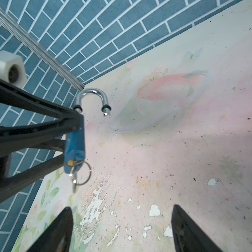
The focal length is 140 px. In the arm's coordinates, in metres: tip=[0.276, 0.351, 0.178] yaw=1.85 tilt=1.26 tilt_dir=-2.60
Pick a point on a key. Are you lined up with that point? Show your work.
Key: at (76, 163)
Going straight down, the gripper lands at: (195, 236)
Offset right in the image ≈ -0.023 m
Offset up in the image ≈ 0.032 m
Image right, in the arm's axes = (cos(yaw), sin(yaw)) = (cos(1.85), sin(1.85)) = (-0.276, 0.961)
Image up, in the arm's axes = (-sin(yaw), cos(yaw)) = (-0.961, -0.276)
Move = offset right · image right + offset up · image up = -0.023 · (-0.276, 0.961) + 0.032 · (-0.961, -0.276) = (-0.024, -0.031) m
Goal = tip + move = (0.276, 0.351) + (-0.024, -0.031) = (0.252, 0.320) m
Length of the move = √((-0.024)² + (-0.031)²) = 0.039 m
Lined up (within 0.02 m)? 0.039 ≥ 0.02, so no
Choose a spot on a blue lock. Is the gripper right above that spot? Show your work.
Blue lock: at (76, 144)
Going straight down, the gripper lands at: (195, 236)
Offset right in the image ≈ -0.016 m
Offset up in the image ≈ 0.042 m
Image right, in the arm's axes = (cos(yaw), sin(yaw)) = (cos(1.85), sin(1.85)) = (-0.276, 0.961)
Image up, in the arm's axes = (-sin(yaw), cos(yaw)) = (-0.961, -0.276)
Move = offset right · image right + offset up · image up = -0.016 · (-0.276, 0.961) + 0.042 · (-0.961, -0.276) = (-0.036, -0.027) m
Goal = tip + move = (0.276, 0.351) + (-0.036, -0.027) = (0.240, 0.324) m
Length of the move = √((-0.036)² + (-0.027)²) = 0.045 m
Lined up (within 0.02 m)? 0.045 ≥ 0.02, so no
